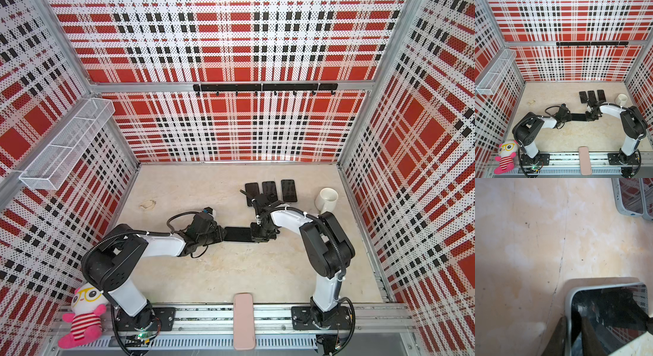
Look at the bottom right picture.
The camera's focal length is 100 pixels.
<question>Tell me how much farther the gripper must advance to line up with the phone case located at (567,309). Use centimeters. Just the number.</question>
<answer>0.7</answer>
